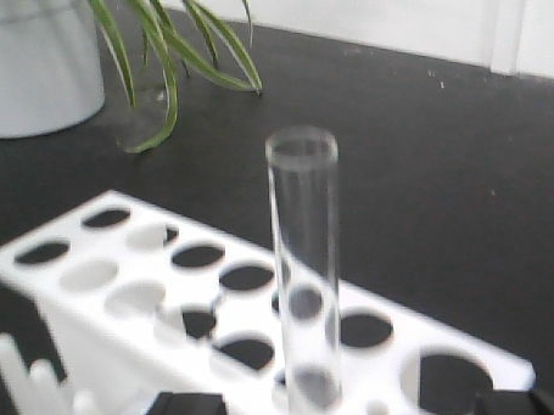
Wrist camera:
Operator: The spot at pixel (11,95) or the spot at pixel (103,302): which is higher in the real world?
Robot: Of the spot at pixel (11,95) and the spot at pixel (103,302), the spot at pixel (103,302) is higher.
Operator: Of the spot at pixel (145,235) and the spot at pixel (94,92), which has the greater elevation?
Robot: The one that's higher is the spot at pixel (145,235).
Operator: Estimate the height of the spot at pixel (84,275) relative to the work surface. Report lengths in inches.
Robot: Measured up from the work surface, the spot at pixel (84,275) is at 3.7 inches.
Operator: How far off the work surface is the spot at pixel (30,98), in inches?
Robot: Relative to the work surface, the height of the spot at pixel (30,98) is 2.3 inches.
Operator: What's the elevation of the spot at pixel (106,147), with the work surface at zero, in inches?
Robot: Relative to the work surface, the height of the spot at pixel (106,147) is 0.0 inches.
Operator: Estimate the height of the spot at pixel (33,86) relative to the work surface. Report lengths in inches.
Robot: Relative to the work surface, the height of the spot at pixel (33,86) is 2.7 inches.
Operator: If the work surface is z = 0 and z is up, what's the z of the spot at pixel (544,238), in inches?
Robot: Relative to the work surface, the height of the spot at pixel (544,238) is 0.0 inches.
